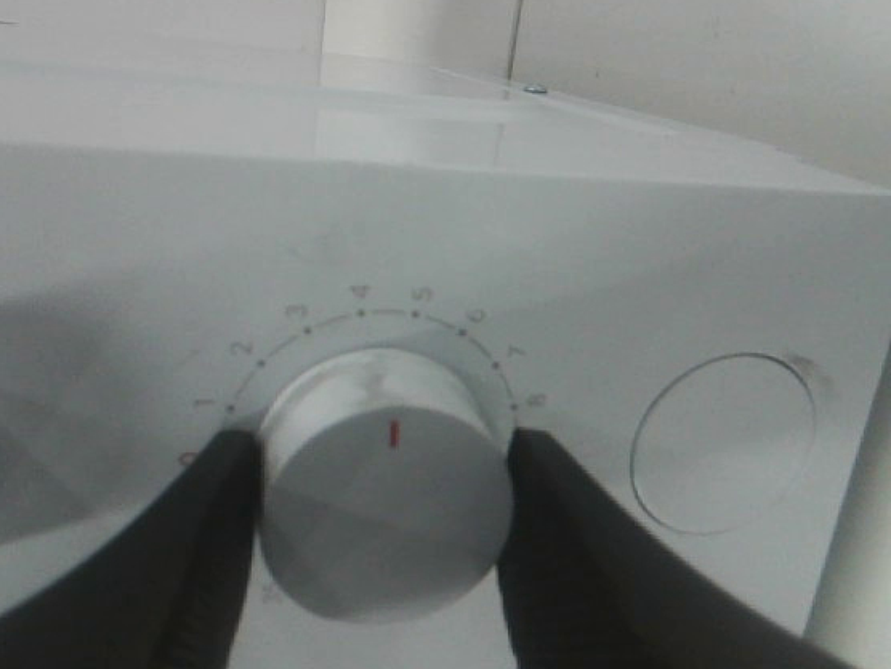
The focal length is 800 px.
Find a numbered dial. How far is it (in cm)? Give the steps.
Location: (382, 496)
Endpoints: (383, 347), (387, 621)
Size in pixels = sqrt((387 - 383)**2 + (621 - 347)**2) = 274 px
Actual size ~ 3.9 cm
Depth = focal length * actual size / size in pixels = 800 * 3.9 / 274 = 11.4 cm
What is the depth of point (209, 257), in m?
0.107
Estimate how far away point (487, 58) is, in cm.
37.2
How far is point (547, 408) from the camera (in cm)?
12.5
